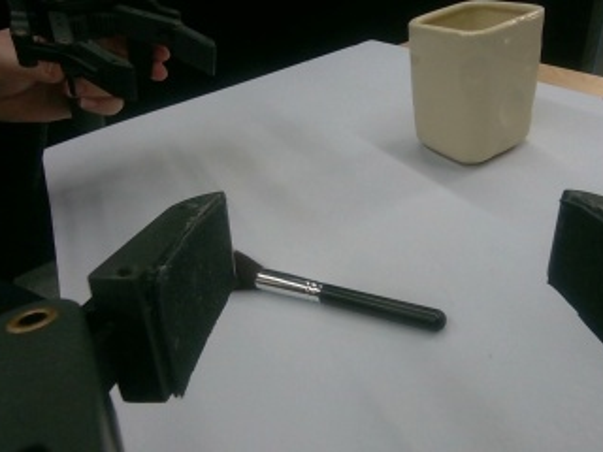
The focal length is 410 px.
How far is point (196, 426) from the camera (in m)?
0.198
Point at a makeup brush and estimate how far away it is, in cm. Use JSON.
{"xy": [268, 279], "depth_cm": 25.8}
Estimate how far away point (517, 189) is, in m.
0.312
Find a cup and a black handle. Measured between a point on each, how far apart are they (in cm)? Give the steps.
Cup: at (473, 40), depth ≈ 27.7 cm
Black handle: at (417, 315), depth ≈ 22.2 cm
Difference in the image plane ≈ 18.1 cm
Depth difference = 27.7 - 22.2 = 5.5 cm
Distance = √(difference in the image plane² + depth difference²) = √(18.1² + 5.5²) = 18.9 cm
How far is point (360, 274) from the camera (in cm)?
26.4
